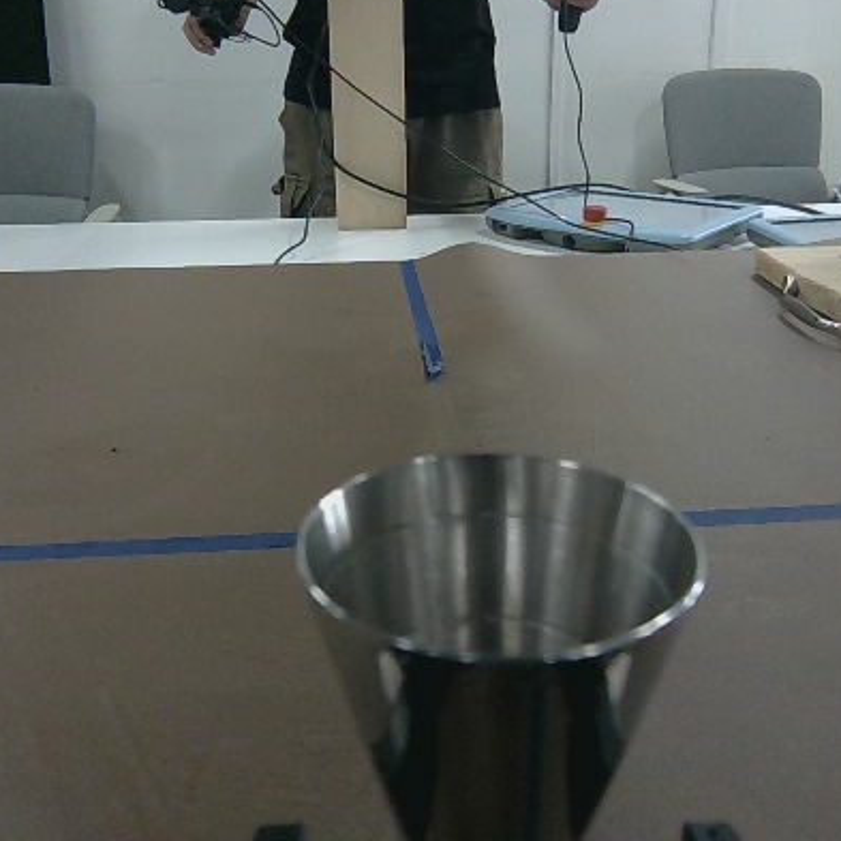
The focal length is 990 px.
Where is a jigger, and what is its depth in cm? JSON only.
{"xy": [501, 600], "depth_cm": 14.3}
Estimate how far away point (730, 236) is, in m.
1.201
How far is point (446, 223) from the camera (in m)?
1.364
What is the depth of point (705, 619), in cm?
30.4
